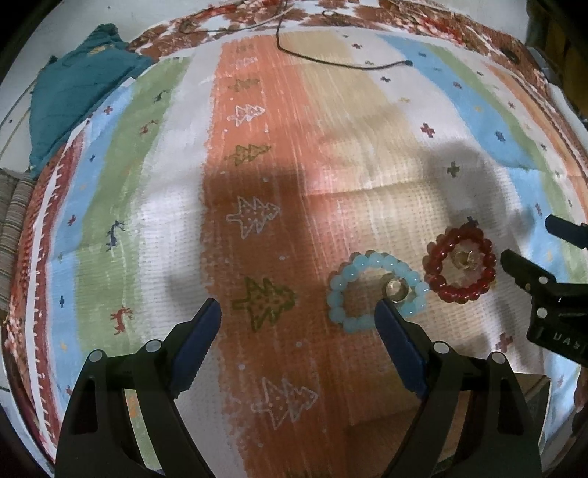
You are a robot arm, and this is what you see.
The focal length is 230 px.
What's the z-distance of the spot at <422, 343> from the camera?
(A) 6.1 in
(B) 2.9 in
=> B
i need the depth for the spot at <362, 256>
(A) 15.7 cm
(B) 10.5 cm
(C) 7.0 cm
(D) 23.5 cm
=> A
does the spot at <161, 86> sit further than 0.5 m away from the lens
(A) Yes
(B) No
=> B
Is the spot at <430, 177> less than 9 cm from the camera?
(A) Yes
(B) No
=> B
